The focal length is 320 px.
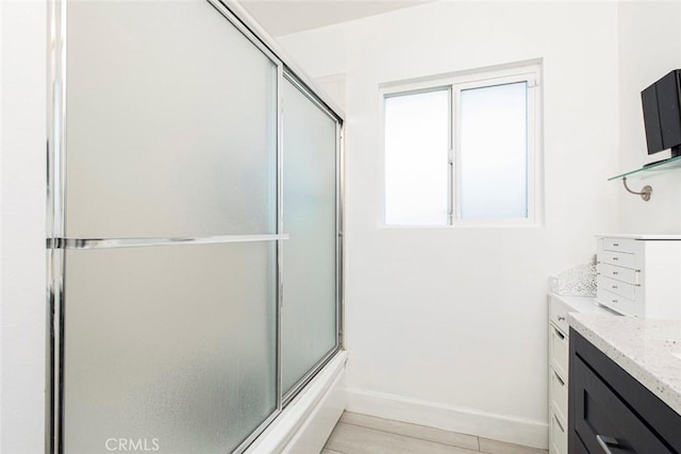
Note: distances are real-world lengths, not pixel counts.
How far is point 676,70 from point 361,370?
6.80 feet

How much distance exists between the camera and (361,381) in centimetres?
212

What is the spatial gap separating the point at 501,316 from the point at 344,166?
1.33 meters

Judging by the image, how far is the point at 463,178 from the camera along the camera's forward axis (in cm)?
202

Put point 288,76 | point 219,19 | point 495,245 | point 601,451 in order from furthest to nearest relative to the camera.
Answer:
point 495,245 → point 288,76 → point 219,19 → point 601,451

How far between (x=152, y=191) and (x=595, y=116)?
6.82 ft

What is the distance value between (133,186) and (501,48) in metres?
2.01

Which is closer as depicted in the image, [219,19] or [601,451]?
[601,451]

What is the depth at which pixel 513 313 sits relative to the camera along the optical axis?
71.6 inches

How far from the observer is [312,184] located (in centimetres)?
179

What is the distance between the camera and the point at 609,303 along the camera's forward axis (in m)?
1.26

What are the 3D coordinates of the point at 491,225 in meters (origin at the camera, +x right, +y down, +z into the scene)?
(0.90, -0.01, 1.93)

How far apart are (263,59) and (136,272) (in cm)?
96

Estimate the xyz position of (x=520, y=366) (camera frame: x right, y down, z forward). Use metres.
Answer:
(1.01, 0.78, 1.80)

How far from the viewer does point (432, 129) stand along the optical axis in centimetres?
211

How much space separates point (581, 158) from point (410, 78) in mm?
1069

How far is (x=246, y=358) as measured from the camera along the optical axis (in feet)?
3.90

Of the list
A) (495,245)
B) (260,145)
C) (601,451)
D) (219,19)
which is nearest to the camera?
(601,451)

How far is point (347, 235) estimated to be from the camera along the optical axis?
2.16 meters

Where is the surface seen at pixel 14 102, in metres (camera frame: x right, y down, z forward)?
(-0.53, -0.20, 0.52)

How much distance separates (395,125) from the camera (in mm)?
2186

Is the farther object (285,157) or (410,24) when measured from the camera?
(410,24)

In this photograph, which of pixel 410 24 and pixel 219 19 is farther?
pixel 410 24
